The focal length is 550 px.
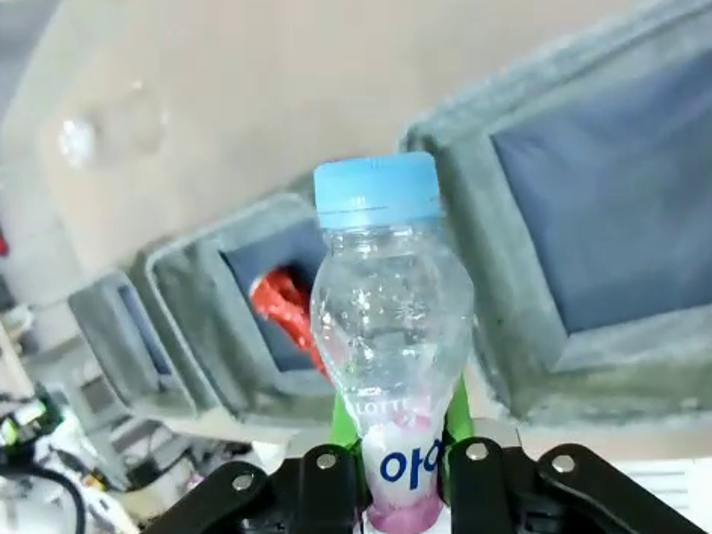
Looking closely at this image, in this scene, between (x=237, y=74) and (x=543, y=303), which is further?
(x=237, y=74)

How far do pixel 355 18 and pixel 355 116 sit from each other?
0.081 m

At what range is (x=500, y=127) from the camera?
355mm

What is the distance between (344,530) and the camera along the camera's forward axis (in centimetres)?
9.0

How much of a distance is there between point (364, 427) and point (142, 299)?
1.891 feet

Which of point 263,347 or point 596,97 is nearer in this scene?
point 596,97

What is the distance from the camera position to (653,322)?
1.125 ft

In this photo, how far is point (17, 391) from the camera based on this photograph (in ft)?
6.576

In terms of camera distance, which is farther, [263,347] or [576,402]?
[263,347]

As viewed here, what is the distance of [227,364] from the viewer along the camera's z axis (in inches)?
24.96

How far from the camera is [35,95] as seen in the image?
9.324 ft

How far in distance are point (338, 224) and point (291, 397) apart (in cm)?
55.0

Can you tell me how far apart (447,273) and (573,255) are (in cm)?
27.9

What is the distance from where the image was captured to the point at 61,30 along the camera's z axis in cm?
241.1

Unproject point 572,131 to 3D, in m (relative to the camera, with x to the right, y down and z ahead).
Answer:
(0.139, -0.087, 0.330)

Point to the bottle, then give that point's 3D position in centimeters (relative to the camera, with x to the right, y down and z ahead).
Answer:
[392, 317], at (0.8, 1.1, 11.5)

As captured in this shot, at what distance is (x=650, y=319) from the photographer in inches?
13.55

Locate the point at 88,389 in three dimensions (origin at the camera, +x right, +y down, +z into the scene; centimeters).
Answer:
(-111.4, 51.1, 207.2)
